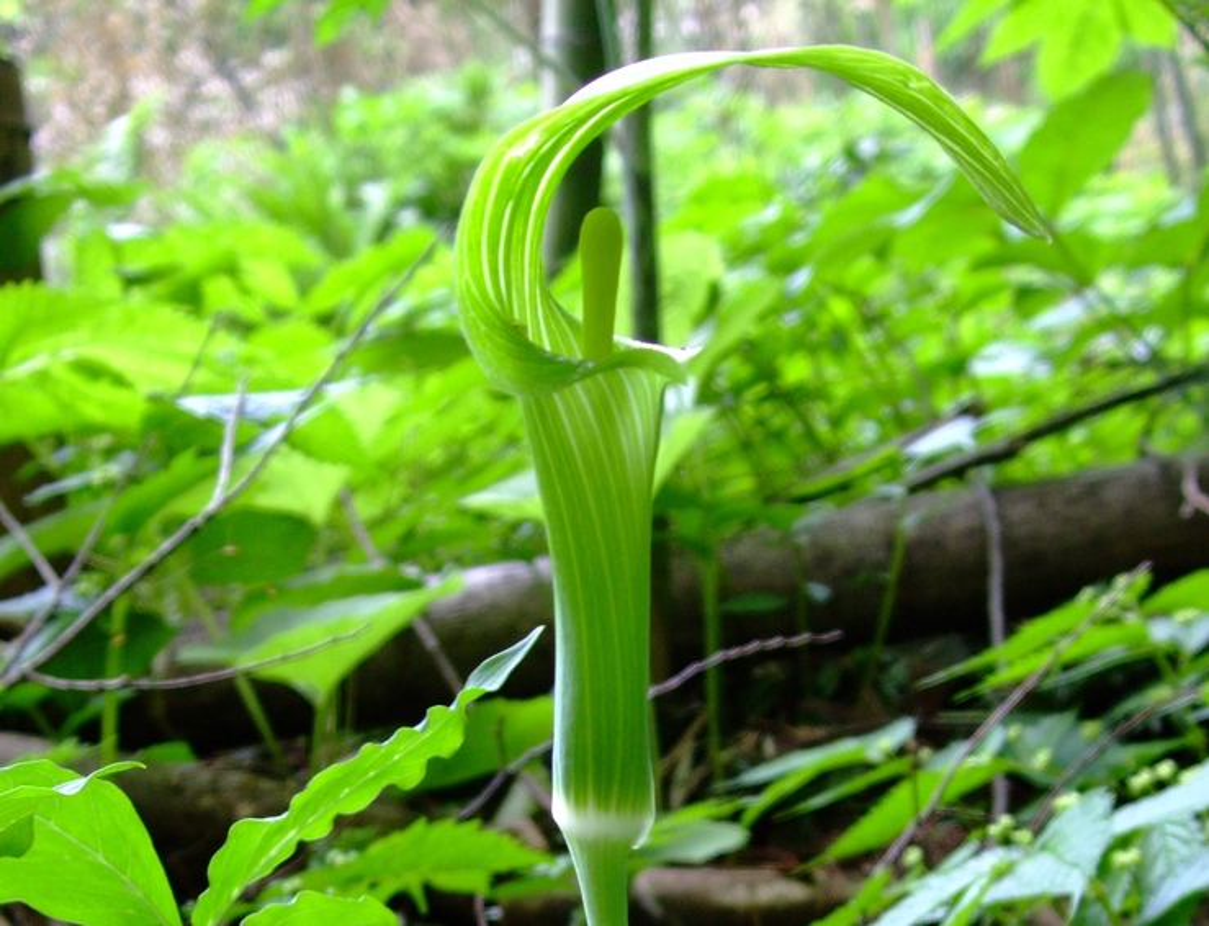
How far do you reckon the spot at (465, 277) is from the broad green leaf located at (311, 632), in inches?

6.9 inches

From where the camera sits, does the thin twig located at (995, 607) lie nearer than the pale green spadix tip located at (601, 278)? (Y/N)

N

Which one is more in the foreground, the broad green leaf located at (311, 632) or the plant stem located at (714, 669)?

The broad green leaf

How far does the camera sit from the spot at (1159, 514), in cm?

64.3 centimetres

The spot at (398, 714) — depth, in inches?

23.7 inches

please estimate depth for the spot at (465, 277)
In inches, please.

10.3 inches

